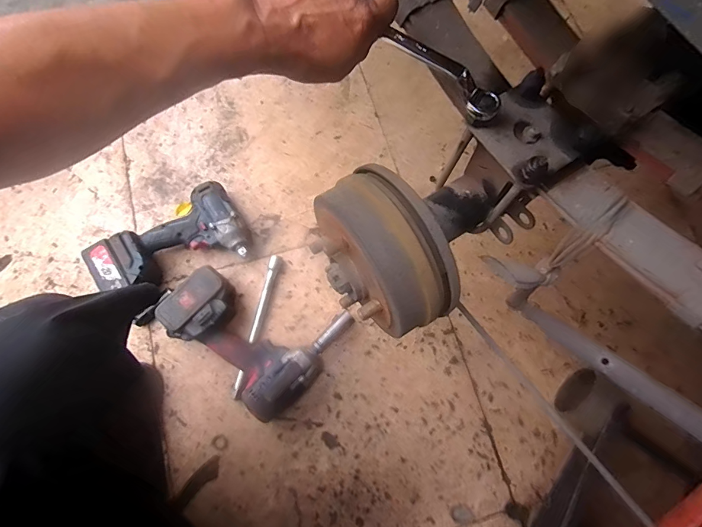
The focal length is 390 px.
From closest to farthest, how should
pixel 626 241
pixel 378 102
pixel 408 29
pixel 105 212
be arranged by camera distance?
pixel 626 241 < pixel 408 29 < pixel 105 212 < pixel 378 102

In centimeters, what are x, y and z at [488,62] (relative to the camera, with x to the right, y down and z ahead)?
(12.7, -18.5, 36.0)

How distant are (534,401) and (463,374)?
0.119m

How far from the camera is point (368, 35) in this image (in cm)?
30.9

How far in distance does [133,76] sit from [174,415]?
549mm

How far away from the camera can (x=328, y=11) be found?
0.925 ft

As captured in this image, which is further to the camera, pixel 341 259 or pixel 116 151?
pixel 116 151

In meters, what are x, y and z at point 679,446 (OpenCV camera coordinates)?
(0.516, 0.287, 0.614)

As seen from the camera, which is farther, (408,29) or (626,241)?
(408,29)

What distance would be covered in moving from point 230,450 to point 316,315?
9.72 inches

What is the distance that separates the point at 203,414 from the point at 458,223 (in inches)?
19.46

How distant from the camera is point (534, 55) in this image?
0.378 metres

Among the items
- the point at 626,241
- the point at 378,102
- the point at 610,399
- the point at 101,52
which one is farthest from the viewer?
the point at 378,102

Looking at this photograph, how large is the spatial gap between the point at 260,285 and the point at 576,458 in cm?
54.8

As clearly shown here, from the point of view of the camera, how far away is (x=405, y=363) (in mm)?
653

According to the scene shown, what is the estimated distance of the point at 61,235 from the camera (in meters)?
0.703

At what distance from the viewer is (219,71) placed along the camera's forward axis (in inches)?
10.38

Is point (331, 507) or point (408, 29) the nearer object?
point (408, 29)

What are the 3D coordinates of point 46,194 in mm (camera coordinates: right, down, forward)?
(-565, -128, 725)

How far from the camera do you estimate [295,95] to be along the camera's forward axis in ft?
2.631

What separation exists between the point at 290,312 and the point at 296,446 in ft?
0.693

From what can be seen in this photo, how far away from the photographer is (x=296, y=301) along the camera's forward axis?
26.82 inches

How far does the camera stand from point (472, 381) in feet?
2.113
